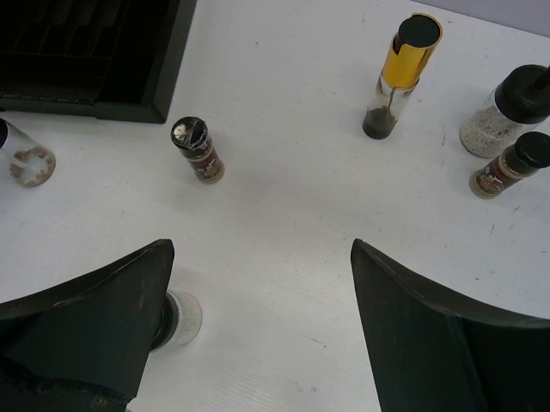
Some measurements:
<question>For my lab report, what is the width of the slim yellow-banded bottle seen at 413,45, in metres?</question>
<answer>Maybe 0.040 m.</answer>
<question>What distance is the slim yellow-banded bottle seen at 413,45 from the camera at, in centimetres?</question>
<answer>I'd estimate 30.9 cm.</answer>
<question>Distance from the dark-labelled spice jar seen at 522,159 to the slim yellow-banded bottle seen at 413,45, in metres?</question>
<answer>Straight line: 0.165 m.</answer>
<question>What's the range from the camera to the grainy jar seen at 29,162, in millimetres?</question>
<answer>453 mm from the camera.</answer>
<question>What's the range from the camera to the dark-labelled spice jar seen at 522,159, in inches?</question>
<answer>Looks like 13.5 in.</answer>
